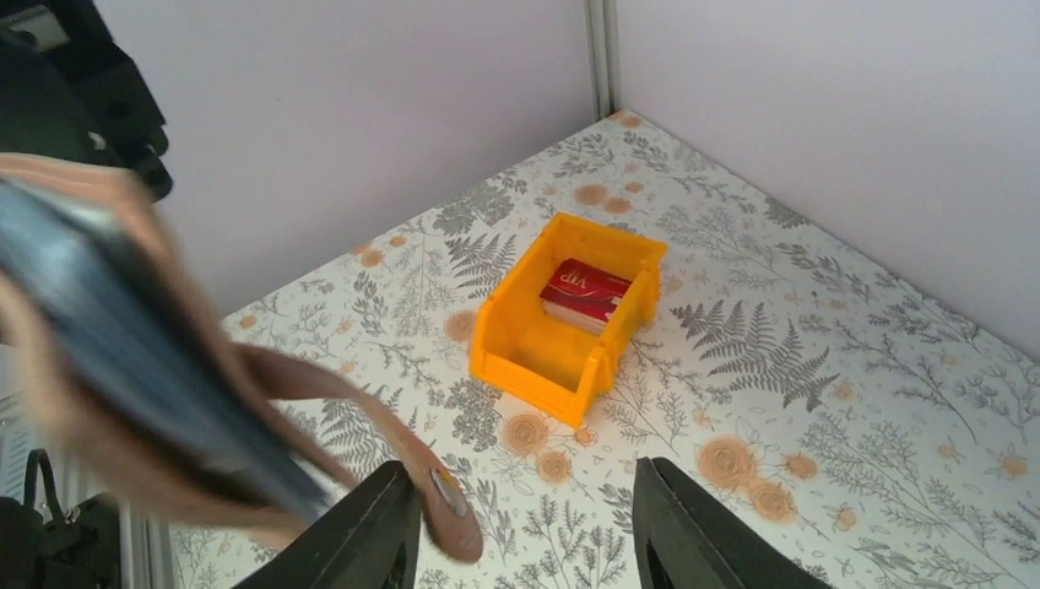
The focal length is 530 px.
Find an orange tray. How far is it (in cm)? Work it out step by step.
Pixel: (540, 358)
Opposite edges: (522, 397), (610, 229)
Apparent size = √((610 - 522)² + (397 - 229)²) = 190 px
Physical size ≈ 18.1 cm
Distance from the camera = focal length × physical size / apparent size = 530 × 18.1 / 190 = 50.5 cm
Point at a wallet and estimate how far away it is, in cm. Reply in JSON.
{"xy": [150, 393], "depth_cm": 8.5}
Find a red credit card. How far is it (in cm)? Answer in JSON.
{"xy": [583, 288], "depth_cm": 52.5}
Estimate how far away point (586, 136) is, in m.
0.742
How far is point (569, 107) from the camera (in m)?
0.771
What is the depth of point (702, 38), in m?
0.581
